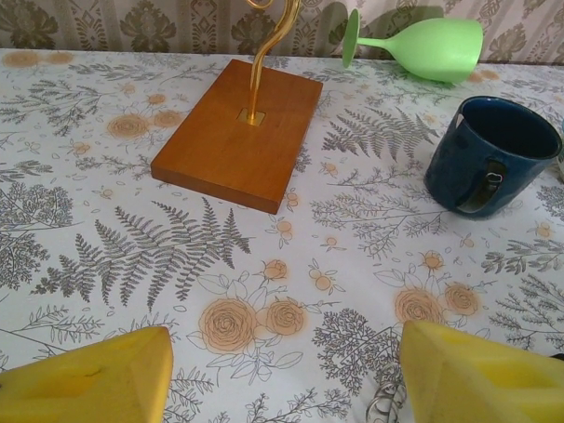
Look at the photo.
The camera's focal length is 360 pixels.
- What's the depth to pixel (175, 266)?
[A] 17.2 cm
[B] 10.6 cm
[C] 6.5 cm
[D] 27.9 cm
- [D] 27.9 cm
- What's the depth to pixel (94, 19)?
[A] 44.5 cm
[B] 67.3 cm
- [A] 44.5 cm
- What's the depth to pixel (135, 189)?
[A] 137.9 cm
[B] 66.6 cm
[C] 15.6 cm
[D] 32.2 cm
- [D] 32.2 cm
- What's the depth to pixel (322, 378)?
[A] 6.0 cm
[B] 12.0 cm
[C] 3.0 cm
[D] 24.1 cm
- [D] 24.1 cm
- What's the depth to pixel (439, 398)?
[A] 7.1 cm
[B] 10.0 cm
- [A] 7.1 cm
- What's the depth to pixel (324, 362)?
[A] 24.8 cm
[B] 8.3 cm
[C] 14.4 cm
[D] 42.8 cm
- [A] 24.8 cm
